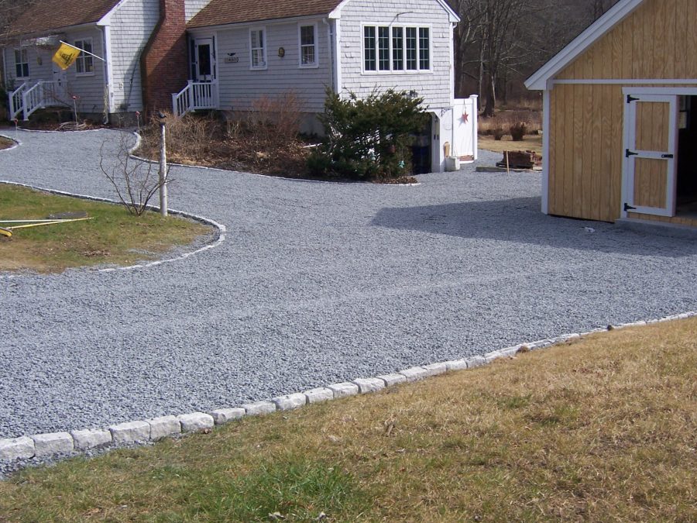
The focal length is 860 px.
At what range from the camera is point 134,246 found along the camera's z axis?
1274cm

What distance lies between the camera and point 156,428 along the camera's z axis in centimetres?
586

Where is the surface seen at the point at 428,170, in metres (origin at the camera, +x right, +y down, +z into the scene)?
(2.29, -2.62, 24.61)

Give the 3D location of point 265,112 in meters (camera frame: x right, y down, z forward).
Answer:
(-2.35, -4.20, 24.33)

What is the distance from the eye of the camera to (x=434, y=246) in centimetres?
1305

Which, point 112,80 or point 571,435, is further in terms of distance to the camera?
point 112,80

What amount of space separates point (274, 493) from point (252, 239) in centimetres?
924

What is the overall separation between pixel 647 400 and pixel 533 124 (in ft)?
112

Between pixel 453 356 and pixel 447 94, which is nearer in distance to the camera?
pixel 453 356

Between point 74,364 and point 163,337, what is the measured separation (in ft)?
3.42

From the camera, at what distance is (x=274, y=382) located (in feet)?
22.8

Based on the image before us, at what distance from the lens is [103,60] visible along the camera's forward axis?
29.4 m

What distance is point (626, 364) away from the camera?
6.39 metres

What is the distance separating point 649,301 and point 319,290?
377 cm

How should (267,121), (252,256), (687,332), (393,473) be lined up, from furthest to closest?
(267,121), (252,256), (687,332), (393,473)

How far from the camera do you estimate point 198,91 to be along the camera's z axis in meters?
29.5

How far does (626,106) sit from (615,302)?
598cm

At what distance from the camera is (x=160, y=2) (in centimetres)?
3027

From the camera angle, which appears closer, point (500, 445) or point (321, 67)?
point (500, 445)

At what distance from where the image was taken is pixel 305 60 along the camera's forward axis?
86.7ft

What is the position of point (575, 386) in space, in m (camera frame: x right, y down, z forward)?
(1.56, 0.85, 5.89)

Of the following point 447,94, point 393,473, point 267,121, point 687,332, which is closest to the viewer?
point 393,473

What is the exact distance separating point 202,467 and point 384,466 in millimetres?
1089
